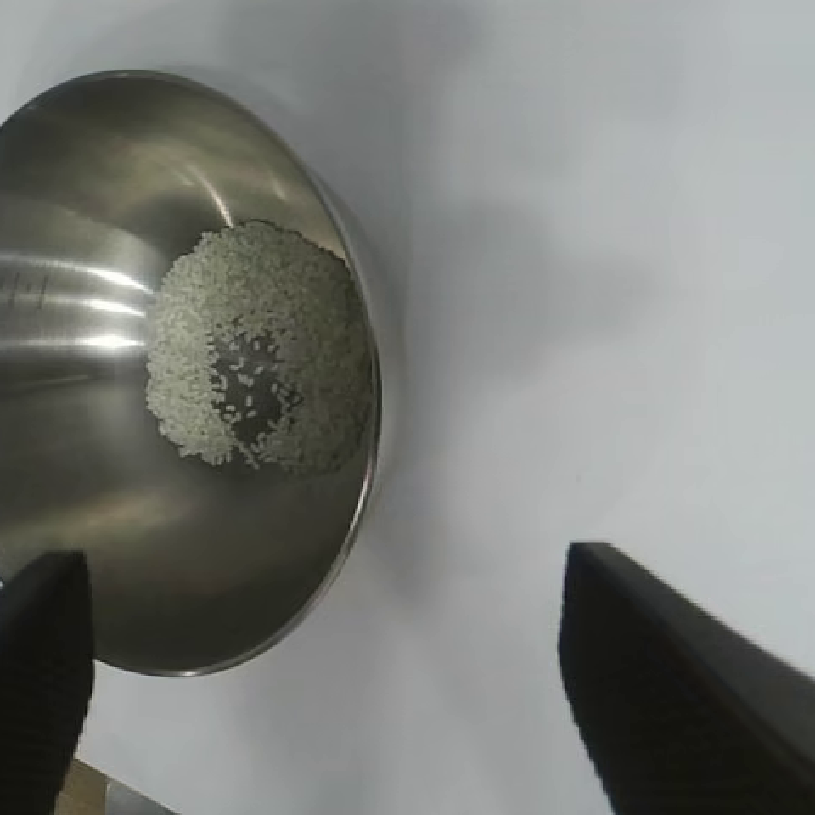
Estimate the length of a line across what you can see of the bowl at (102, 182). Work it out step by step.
Physical size ≈ 18.1 cm
Opposite edges: (144, 71), (160, 675)
Size in pixels = √((160 − 144)² + (675 − 71)²) = 604 px
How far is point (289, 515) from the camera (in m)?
0.325
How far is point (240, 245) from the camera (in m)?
0.345
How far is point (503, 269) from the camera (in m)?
0.307
